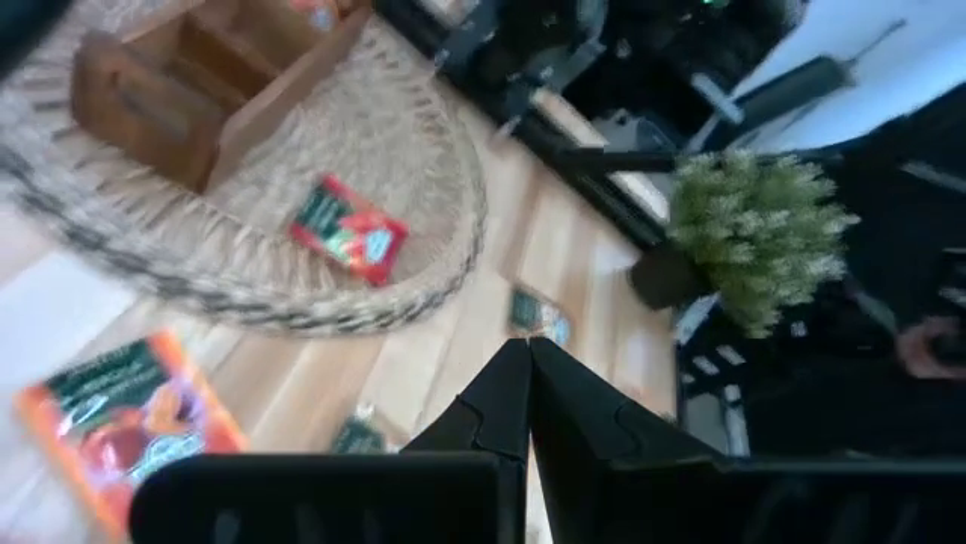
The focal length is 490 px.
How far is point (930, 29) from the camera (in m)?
3.068
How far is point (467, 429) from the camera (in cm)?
6.5
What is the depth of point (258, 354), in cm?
28.2
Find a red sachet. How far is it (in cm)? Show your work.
Pixel: (343, 227)
Opposite edges: (307, 203), (395, 255)
Apparent span = sqrt((395 - 307)^2 + (255 - 203)^2) = 102 px
Physical span: about 7.2 cm
Depth = focal length * physical span / apparent span = 490 * 7.2 / 102 = 34.6 cm
